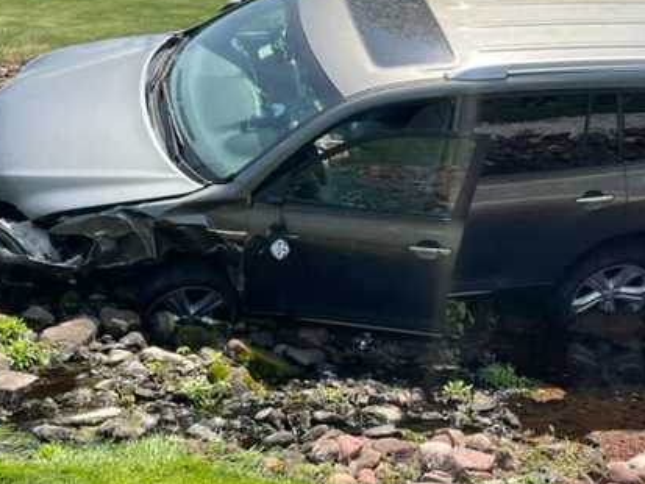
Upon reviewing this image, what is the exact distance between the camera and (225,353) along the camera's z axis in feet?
22.7

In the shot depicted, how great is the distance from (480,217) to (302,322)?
3.98 ft

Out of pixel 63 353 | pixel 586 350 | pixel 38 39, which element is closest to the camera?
pixel 63 353

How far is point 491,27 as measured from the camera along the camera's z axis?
7.48m

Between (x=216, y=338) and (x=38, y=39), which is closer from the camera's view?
(x=216, y=338)

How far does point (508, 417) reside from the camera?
6831 millimetres

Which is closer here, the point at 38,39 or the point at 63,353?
the point at 63,353

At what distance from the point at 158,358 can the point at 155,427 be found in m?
0.69

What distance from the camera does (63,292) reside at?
284 inches

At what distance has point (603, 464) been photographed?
20.0ft

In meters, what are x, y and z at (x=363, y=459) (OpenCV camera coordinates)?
(0.18, 0.99, 5.65)

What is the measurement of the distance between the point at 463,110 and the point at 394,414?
70.4 inches

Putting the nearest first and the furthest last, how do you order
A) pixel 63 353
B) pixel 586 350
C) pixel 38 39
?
pixel 63 353
pixel 586 350
pixel 38 39

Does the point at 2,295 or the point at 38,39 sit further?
the point at 38,39

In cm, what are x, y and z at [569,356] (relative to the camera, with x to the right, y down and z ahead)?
(155, 72, 777)

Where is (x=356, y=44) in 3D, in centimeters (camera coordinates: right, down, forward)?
(20, -115, 724)

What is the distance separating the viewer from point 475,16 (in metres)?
7.57

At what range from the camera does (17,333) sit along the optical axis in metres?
6.74

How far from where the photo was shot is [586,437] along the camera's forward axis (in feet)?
21.8

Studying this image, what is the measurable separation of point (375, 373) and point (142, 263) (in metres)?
1.49

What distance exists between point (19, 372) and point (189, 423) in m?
0.97

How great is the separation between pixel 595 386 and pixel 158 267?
2.68 meters

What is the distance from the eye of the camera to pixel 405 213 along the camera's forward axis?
6.90 m
